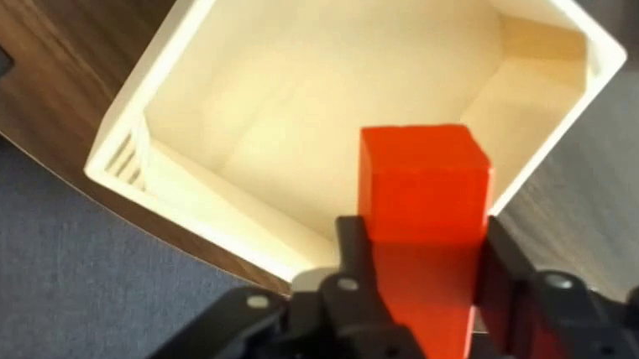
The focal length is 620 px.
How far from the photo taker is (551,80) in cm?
23.5

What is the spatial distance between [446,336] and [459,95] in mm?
137

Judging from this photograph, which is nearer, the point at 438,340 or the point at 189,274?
the point at 438,340

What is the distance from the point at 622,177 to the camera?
308 millimetres

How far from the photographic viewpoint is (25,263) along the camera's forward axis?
89.9cm

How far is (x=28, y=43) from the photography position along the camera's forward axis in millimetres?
223

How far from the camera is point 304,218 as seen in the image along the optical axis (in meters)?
0.28

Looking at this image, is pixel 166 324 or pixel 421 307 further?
pixel 166 324

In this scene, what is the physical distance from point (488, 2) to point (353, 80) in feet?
0.21

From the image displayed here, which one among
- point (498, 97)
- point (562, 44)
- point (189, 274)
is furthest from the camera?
point (189, 274)

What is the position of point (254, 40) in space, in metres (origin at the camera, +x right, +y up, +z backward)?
(-0.025, 0.054, -0.240)

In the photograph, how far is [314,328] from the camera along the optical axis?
120mm

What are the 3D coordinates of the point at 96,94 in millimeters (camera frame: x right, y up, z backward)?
(-85, 33, -235)

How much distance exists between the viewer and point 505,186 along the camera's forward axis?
0.23m

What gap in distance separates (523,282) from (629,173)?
21.0cm

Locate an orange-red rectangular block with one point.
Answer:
[427,187]

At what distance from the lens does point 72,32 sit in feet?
0.74

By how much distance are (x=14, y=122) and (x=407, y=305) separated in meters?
0.17
